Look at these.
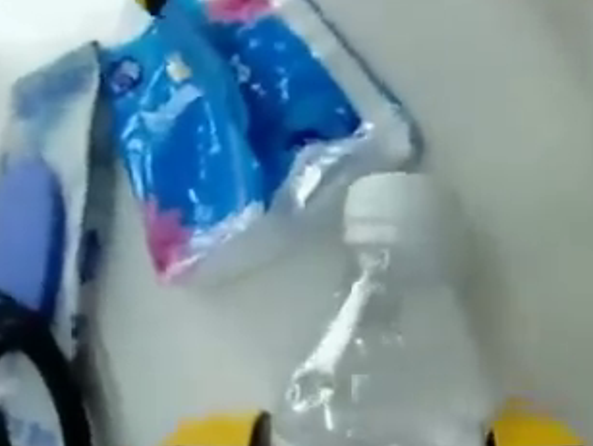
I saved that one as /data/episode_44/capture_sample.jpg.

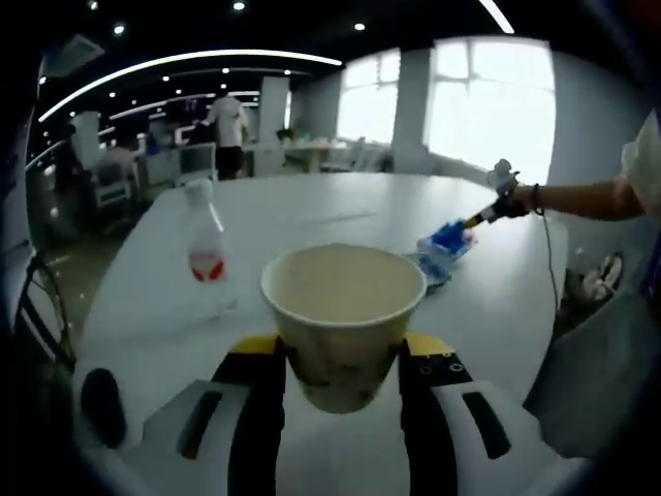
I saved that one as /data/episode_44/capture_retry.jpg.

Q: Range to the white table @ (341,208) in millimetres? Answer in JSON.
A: {"estimate_mm": 675}
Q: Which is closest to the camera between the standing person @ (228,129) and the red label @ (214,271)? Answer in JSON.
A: {"estimate": "red label"}
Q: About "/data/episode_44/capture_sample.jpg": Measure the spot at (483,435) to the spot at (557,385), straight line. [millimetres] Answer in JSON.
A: {"estimate_mm": 51}
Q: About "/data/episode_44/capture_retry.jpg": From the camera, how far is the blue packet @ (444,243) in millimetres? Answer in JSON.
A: {"estimate_mm": 451}
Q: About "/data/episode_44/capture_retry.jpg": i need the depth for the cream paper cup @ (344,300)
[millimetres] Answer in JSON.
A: {"estimate_mm": 122}
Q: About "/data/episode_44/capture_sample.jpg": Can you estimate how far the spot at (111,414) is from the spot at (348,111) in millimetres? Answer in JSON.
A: {"estimate_mm": 161}
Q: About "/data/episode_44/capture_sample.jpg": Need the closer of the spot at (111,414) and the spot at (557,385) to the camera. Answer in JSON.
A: {"estimate": "spot at (557,385)"}
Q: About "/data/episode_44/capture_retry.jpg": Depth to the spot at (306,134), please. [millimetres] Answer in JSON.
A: {"estimate_mm": 3435}
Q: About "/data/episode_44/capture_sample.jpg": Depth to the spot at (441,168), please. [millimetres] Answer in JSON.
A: {"estimate_mm": 136}
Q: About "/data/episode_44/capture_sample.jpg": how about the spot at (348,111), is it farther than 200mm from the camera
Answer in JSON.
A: {"estimate": false}
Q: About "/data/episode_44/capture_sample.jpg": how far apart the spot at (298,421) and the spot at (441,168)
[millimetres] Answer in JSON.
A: {"estimate_mm": 96}
